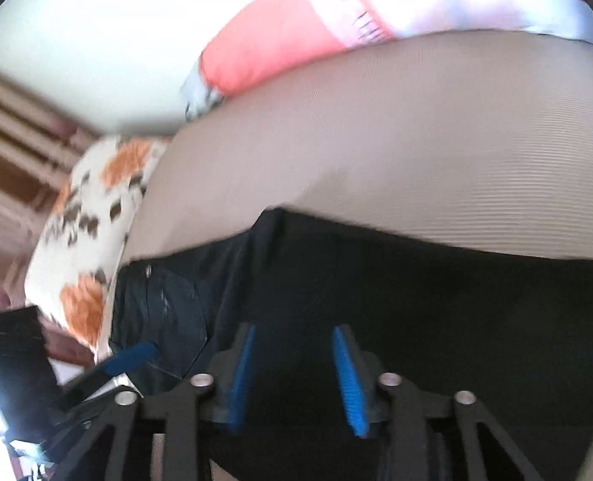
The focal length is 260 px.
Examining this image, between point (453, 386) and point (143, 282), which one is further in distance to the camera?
point (143, 282)

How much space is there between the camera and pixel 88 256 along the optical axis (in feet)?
1.60

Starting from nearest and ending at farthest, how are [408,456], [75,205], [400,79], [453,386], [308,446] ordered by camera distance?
[408,456], [453,386], [308,446], [400,79], [75,205]

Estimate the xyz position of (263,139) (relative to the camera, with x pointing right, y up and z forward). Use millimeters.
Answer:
(-42, 135, 326)

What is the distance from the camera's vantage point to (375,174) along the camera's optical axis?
20.6 cm

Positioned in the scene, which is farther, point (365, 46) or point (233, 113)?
point (233, 113)

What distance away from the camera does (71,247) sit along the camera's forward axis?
1.604 feet

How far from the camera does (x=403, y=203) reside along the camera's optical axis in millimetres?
182

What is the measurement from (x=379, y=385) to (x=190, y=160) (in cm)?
48.8

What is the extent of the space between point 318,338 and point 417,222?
4.23 inches

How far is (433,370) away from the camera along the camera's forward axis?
122 millimetres

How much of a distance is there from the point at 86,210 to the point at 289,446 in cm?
71.6

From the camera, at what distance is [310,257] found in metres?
0.20

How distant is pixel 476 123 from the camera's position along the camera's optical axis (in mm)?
166

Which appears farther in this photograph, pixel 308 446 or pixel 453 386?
pixel 308 446

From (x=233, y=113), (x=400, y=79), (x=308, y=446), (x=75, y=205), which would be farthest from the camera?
(x=75, y=205)

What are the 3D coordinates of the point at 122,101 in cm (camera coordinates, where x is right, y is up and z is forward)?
(-55.4, 46.9, 61.9)

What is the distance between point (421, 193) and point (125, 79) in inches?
32.15

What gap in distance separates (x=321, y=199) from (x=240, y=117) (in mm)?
272

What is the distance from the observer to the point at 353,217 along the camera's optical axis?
0.20m

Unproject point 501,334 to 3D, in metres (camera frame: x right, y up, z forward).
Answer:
(0.116, -0.050, 0.106)

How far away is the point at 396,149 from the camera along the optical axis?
203 millimetres

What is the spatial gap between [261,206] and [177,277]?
0.13 m
